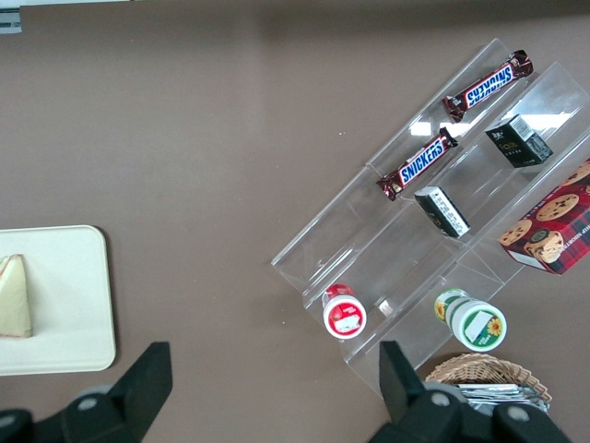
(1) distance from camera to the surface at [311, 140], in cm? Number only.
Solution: 61.4
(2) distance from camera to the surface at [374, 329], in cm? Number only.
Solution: 53.7
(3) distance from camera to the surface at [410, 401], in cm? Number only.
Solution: 10.5
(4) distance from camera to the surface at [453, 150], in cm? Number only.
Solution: 59.3
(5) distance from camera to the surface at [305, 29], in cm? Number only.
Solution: 59.8
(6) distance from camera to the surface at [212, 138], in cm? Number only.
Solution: 61.0
